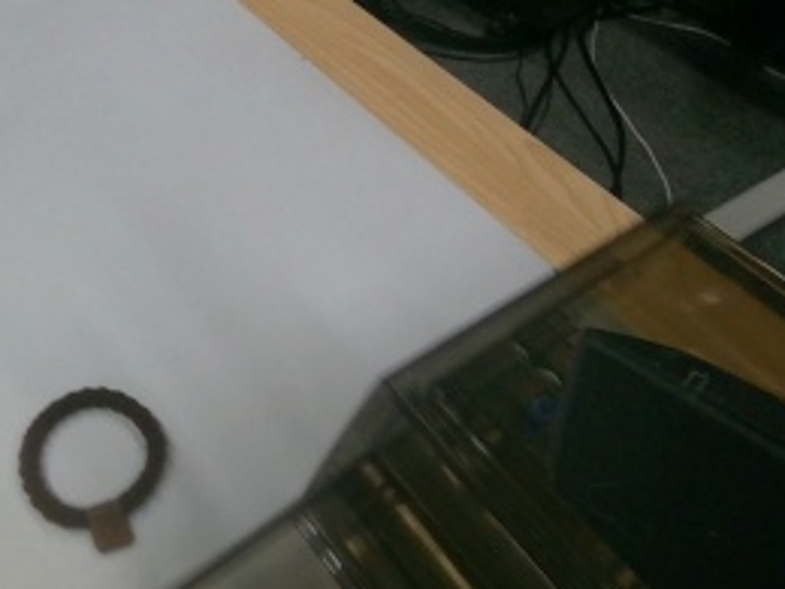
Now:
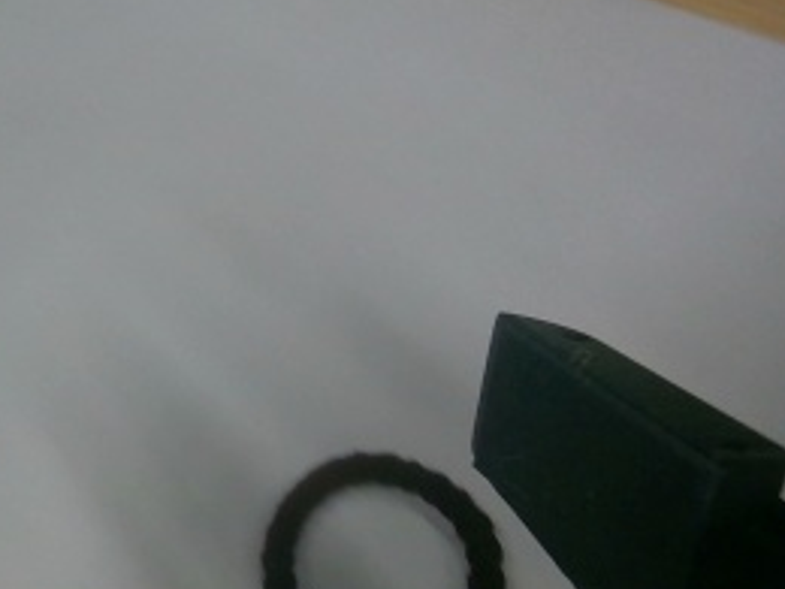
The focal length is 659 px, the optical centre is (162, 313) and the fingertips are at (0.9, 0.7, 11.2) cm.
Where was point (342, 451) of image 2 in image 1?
[86, 388]
